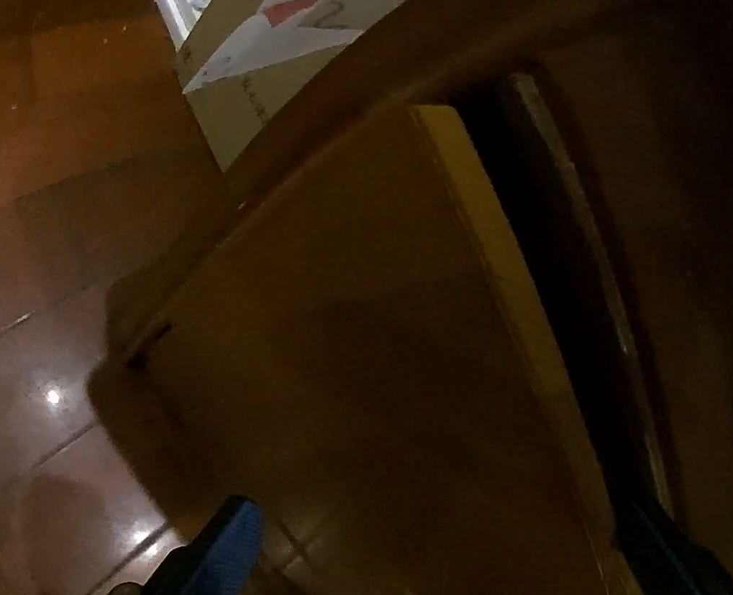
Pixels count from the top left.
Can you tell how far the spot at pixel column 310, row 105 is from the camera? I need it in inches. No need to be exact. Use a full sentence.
In this image, the depth of the spot at pixel column 310, row 105 is roughly 5 in.
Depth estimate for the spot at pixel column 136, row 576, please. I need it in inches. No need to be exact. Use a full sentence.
Measured from the camera, the spot at pixel column 136, row 576 is 12 in away.
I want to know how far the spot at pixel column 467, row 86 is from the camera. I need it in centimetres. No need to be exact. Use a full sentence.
From the lens, the spot at pixel column 467, row 86 is about 10 cm away.
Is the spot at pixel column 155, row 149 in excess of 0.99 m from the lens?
nope
